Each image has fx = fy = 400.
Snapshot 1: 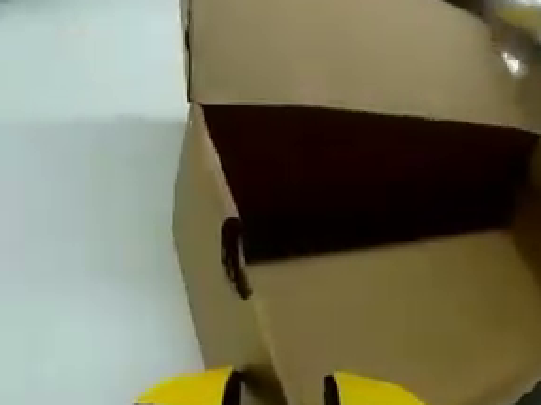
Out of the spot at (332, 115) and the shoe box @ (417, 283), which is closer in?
spot at (332, 115)
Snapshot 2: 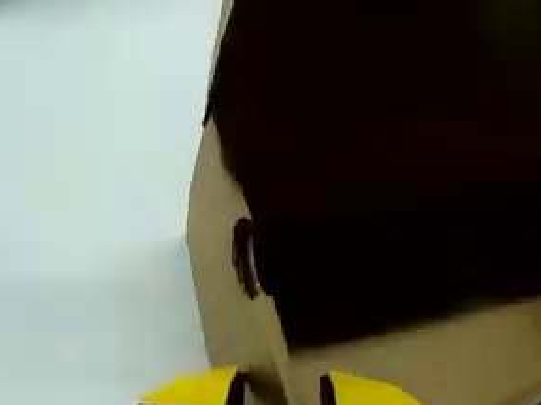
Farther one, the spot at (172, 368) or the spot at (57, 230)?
spot at (57, 230)
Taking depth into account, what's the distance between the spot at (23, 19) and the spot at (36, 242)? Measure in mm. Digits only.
301
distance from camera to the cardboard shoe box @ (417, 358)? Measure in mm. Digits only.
196
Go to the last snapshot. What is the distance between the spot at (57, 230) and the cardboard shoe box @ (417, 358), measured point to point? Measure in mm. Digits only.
213
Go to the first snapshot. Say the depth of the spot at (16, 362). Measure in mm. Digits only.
149
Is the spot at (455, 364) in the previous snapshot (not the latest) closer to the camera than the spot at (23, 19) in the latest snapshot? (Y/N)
Y
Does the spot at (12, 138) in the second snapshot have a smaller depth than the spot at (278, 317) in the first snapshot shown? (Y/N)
N
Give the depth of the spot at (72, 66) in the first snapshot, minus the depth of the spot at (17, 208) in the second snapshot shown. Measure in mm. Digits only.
101
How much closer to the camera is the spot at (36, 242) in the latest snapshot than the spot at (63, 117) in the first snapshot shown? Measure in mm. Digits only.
67
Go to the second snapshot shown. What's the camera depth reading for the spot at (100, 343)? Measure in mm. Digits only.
171
